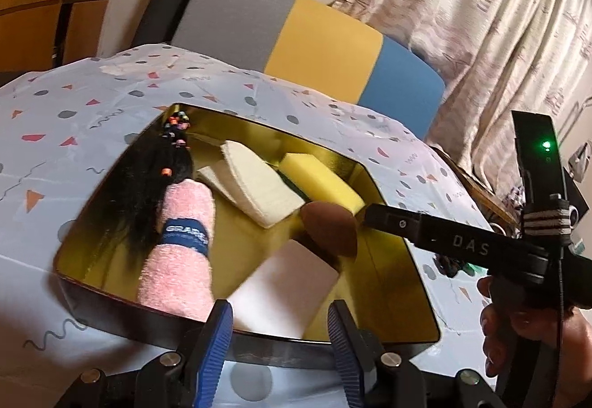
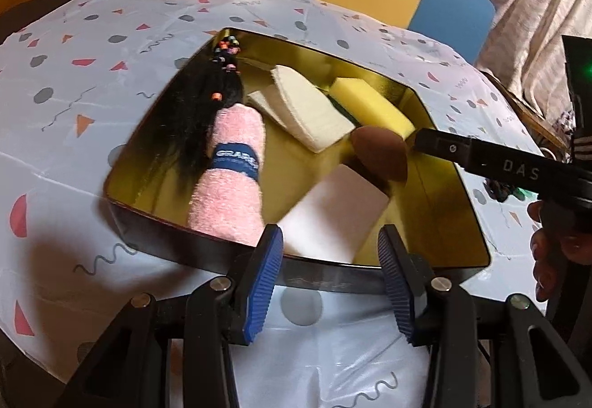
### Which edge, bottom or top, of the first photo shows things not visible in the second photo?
top

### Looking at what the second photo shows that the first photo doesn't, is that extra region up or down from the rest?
down

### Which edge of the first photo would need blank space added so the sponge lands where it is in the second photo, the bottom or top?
bottom

